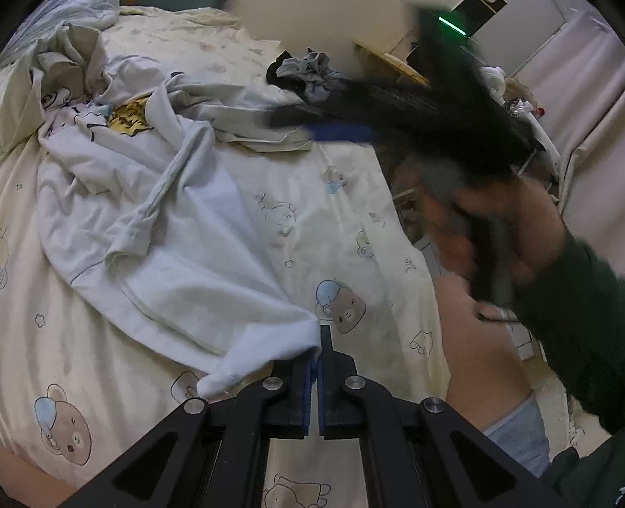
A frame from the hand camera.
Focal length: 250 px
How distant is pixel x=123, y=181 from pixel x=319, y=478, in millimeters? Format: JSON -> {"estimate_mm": 317}
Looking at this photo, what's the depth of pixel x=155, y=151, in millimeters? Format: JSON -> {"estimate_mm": 223}
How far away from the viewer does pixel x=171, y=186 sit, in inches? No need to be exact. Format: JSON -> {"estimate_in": 7}
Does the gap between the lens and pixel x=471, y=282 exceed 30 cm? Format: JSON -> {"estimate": false}
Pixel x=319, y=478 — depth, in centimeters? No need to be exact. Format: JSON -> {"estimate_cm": 15}
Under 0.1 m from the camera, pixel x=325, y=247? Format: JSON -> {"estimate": false}
